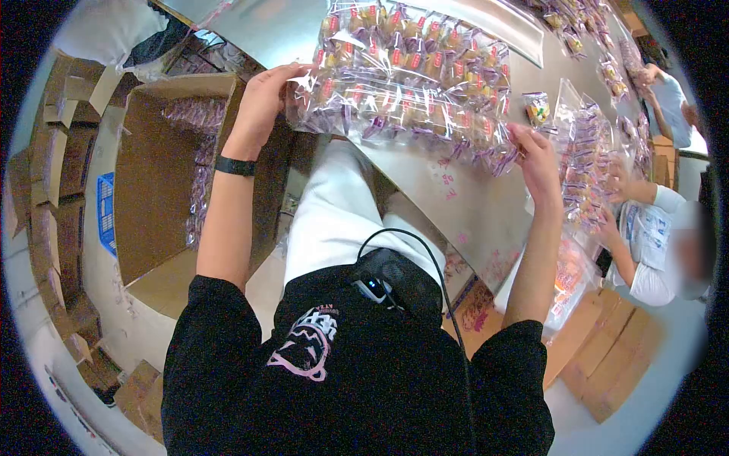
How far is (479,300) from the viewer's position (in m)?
0.959

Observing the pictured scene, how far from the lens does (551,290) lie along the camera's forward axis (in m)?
0.266

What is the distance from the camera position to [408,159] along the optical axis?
0.376 metres

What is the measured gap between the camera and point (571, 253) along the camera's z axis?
1.369ft

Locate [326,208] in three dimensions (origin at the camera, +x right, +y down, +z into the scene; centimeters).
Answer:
(-6.6, -3.5, 45.8)

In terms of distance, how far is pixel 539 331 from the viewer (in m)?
0.265

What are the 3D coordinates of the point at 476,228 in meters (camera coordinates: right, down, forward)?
(0.225, 0.005, 0.410)

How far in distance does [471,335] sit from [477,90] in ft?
3.133

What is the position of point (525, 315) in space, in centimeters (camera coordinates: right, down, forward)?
(27.1, 14.7, 29.1)

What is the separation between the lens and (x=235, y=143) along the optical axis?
244mm

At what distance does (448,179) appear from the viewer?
1.256 feet

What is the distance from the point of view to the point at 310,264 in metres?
0.449

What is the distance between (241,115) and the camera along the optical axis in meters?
0.240
